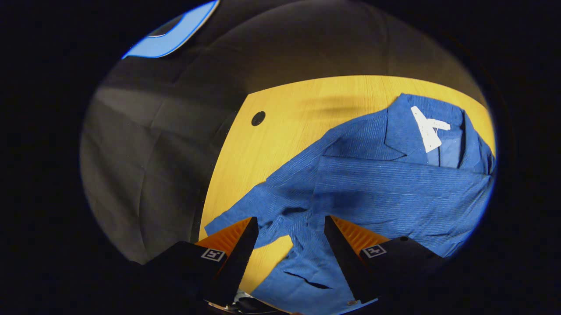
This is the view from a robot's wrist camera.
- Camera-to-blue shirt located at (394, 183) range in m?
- Roughly 0.144 m
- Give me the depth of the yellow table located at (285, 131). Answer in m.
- Roughly 0.314 m
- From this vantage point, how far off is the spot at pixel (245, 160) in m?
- Roughly 0.366 m
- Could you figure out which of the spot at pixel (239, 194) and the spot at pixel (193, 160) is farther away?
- The spot at pixel (193, 160)
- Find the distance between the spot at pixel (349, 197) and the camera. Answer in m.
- Roughly 0.177 m
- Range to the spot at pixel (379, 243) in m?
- Roughly 0.067 m
